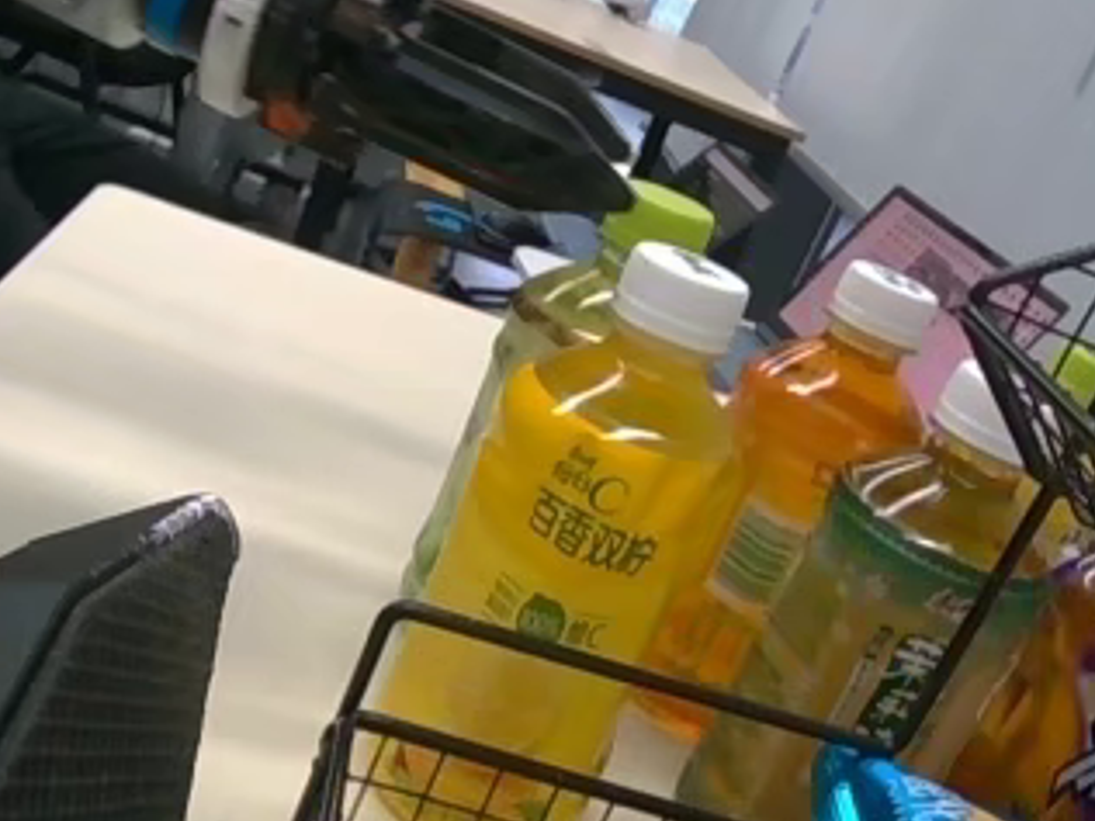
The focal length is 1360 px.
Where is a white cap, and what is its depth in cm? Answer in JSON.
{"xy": [684, 299], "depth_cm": 31.9}
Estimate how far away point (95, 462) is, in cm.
44.2
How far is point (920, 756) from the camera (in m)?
0.362
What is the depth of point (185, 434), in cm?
48.5
